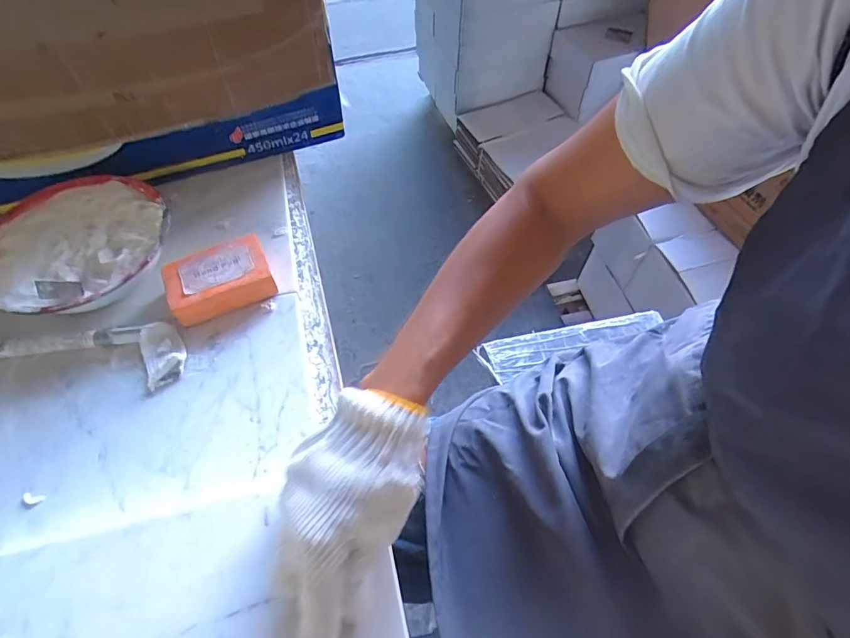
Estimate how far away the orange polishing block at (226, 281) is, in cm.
44.7
